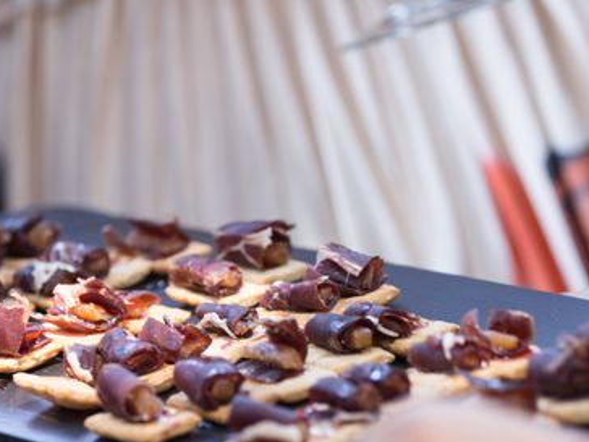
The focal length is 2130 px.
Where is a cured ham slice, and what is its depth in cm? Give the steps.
Location: (254, 243)
Edges: (216, 243), (290, 243)
Span in the image = 290 - 216 = 74 px
Actual span ≈ 3.9 cm
Depth = focal length · actual span / span in the image = 2130 · 3.9 / 74 = 112.3 cm
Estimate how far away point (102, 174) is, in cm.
138.7
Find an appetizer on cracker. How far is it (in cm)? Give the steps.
Location: (136, 412)
Edges: (97, 392), (185, 434)
Span in the image = √((185 - 97)² + (434 - 392)²) = 98 px
Actual span ≈ 4.3 cm
Depth = focal length · actual span / span in the image = 2130 · 4.3 / 98 = 93.5 cm
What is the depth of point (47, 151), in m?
1.427
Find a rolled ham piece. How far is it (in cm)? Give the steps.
Location: (350, 269)
Edges: (316, 256), (385, 280)
Span in the image = √((385 - 316)² + (280 - 256)²) = 73 px
Actual span ≈ 3.6 cm
Depth = focal length · actual span / span in the image = 2130 · 3.6 / 73 = 105.0 cm
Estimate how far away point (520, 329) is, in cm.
95.8
